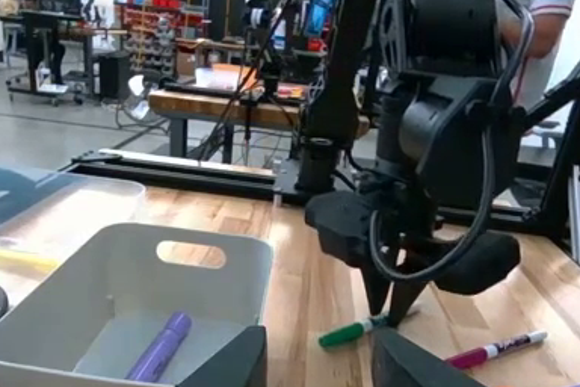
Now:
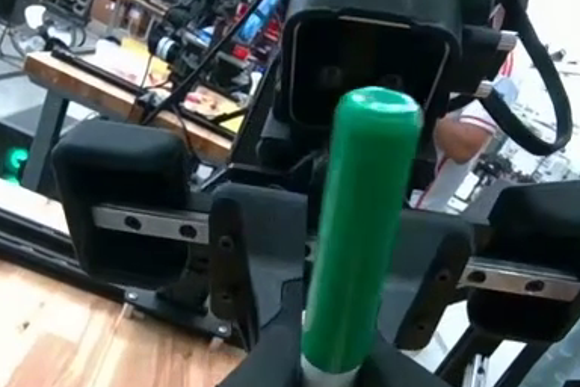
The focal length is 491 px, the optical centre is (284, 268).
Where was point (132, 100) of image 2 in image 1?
[236, 102]
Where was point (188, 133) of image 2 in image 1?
[287, 113]
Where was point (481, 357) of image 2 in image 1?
[578, 167]
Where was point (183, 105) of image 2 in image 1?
[277, 95]
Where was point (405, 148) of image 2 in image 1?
moved
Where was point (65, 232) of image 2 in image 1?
[220, 170]
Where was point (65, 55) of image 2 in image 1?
[175, 86]
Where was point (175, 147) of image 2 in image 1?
moved
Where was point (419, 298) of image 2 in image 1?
moved
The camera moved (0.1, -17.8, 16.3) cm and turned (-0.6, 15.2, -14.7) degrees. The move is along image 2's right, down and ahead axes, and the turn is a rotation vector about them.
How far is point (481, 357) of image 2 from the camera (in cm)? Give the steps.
Same point in image 1: (578, 167)
Lens distortion: small
Without the rotation = (578, 167) rotated by (0.6, -15.2, 14.7) degrees = (438, 227)
Disparity in y = 227 - 357 = -130 px
Pixels from centre = 227 - 268 = -41 px
Depth = (focal length * move down - pixels from centre * move ahead) / disparity = (491 * (-17.8) - (-41) * 16.3) / (-130) = (-8739.8 - (-668.3)) / (-130) = -8071.5 / (-130) = 62.1 cm
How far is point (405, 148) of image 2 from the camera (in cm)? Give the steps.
Same point in image 1: it moved, so can't triangulate
Estimated depth ~ 6.6 cm
